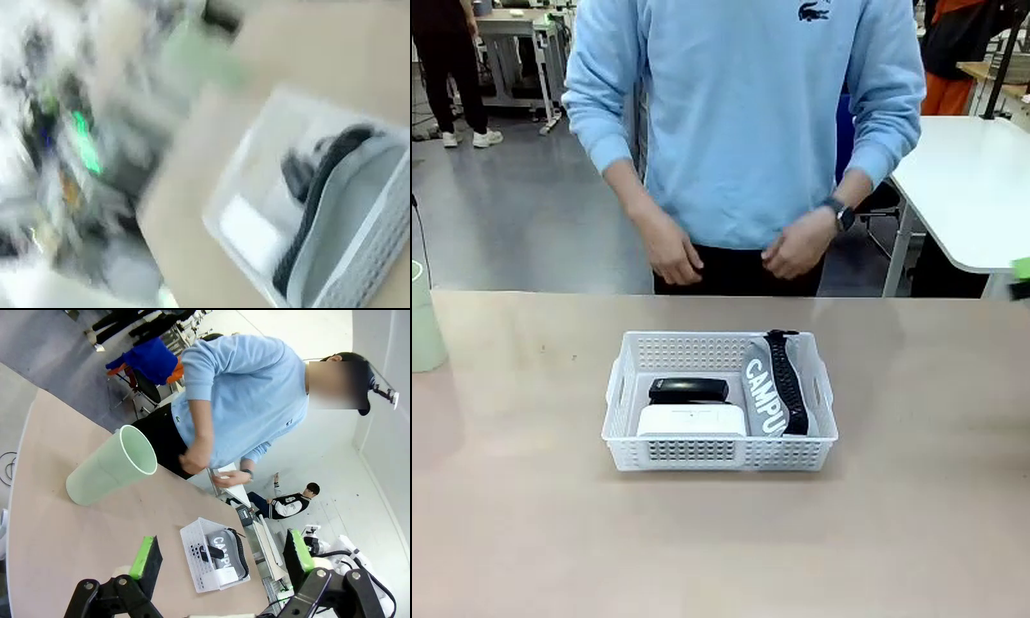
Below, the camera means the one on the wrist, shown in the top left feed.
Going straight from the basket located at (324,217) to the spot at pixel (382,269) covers 9.4 centimeters.
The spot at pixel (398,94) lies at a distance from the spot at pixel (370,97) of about 6.5 centimeters.
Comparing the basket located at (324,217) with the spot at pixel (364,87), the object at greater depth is the spot at pixel (364,87).
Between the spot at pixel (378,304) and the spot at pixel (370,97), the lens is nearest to the spot at pixel (378,304).
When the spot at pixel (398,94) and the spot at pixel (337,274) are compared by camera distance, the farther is the spot at pixel (398,94).
